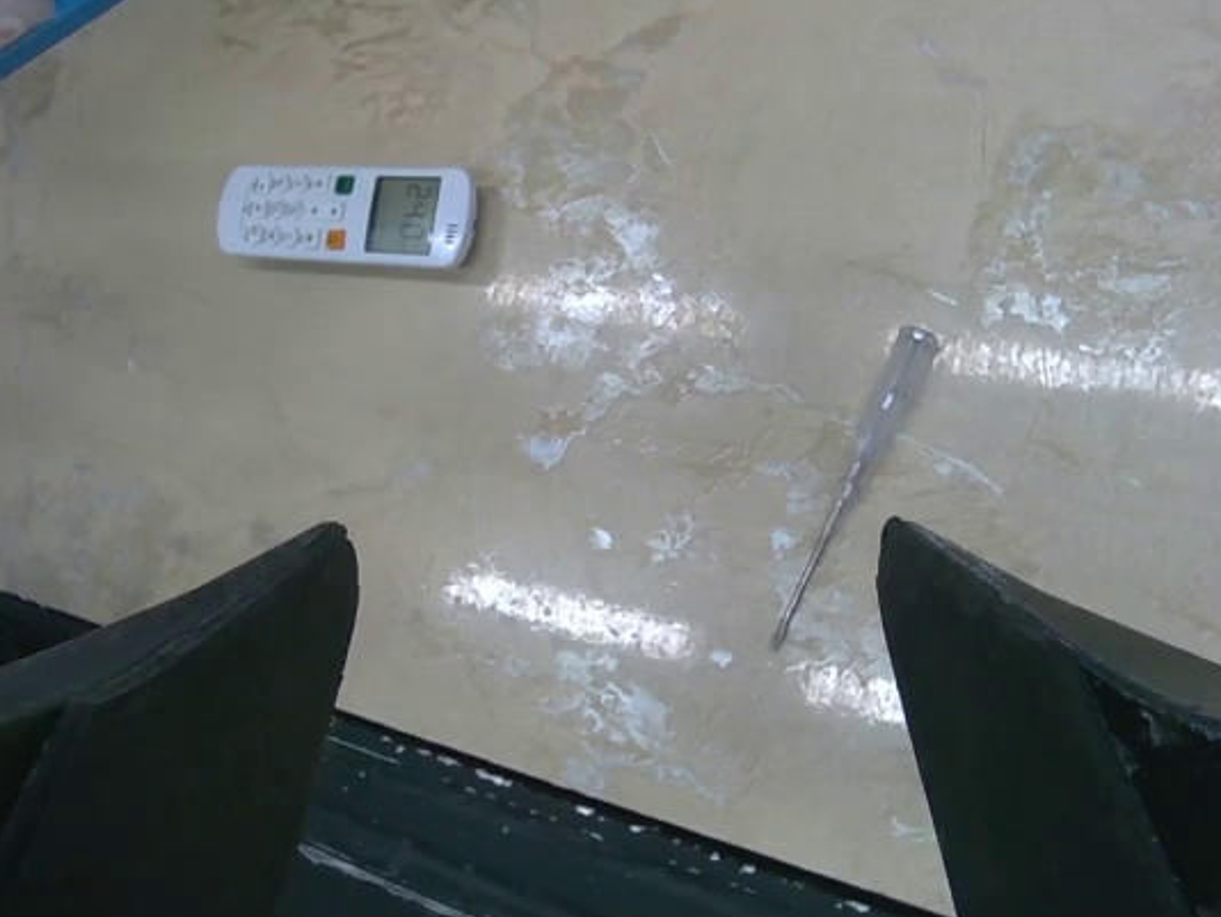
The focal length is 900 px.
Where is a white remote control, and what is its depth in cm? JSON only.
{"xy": [280, 213], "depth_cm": 43.3}
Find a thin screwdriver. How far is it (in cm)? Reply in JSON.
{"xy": [915, 346], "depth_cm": 34.4}
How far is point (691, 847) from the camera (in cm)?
35.9
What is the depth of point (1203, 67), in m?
0.315
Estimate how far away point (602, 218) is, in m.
0.396
